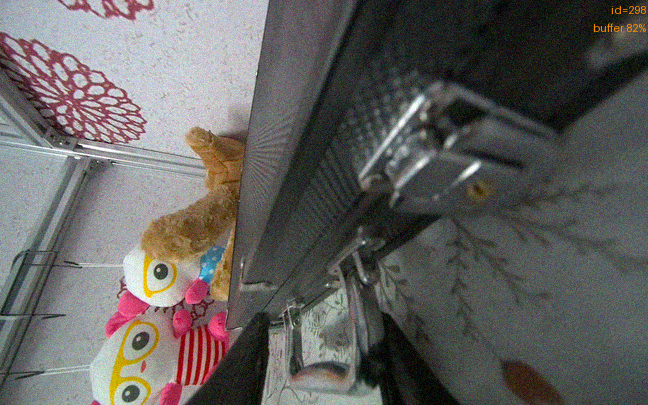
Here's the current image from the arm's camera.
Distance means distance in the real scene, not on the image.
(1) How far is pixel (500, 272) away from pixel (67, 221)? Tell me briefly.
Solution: Estimated: 0.623 m.
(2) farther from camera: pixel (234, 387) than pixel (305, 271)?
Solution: no
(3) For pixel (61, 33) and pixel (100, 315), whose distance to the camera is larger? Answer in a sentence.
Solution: That's pixel (100, 315).
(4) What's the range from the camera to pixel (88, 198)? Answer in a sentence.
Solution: It's roughly 0.449 m from the lens.
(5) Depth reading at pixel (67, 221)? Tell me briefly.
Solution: Estimated at 0.413 m.
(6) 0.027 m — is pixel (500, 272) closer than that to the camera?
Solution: no
